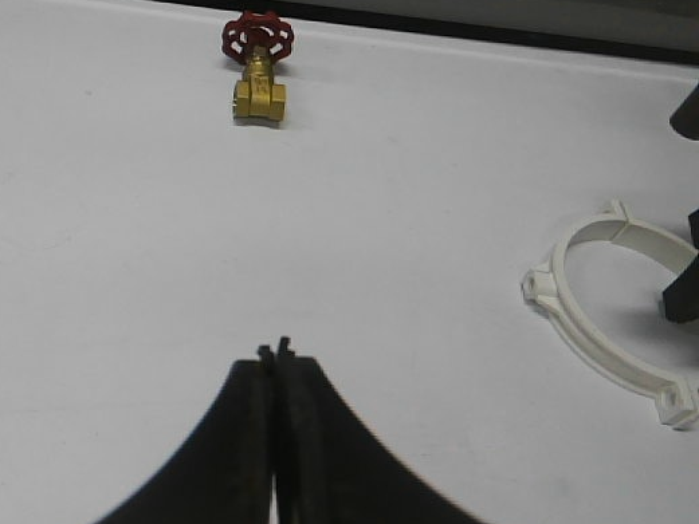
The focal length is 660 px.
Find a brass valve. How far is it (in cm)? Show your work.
Location: (256, 39)
Edge pixels: (253, 116), (259, 15)
Span in the image = sqrt((259 - 253)^2 + (116 - 15)^2) = 101 px
True span ≈ 7.3 cm
Distance = focal length * true span / span in the image = 660 * 7.3 / 101 = 47.7 cm
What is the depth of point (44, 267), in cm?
36.3
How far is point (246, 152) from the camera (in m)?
0.445
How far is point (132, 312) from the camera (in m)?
0.355
